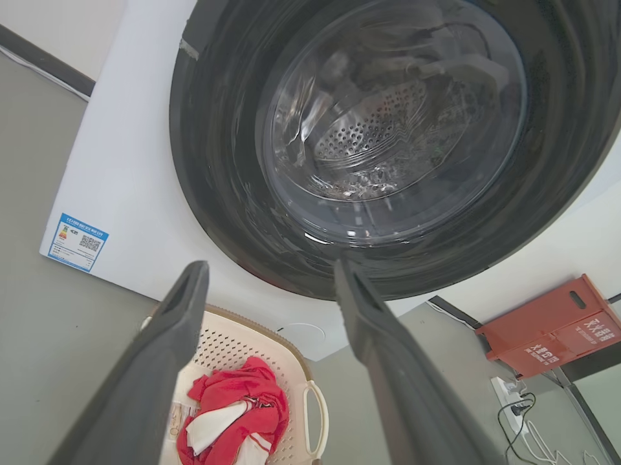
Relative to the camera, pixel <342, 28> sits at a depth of 29 centimetres.
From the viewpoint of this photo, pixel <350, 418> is 72 centimetres away.
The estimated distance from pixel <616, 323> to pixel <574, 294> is 20 centimetres.
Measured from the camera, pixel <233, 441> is 44 centimetres away.
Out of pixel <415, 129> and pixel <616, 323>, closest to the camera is pixel <415, 129>.
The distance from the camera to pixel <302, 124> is 38 centimetres.
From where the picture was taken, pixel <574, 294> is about 136 centimetres away.
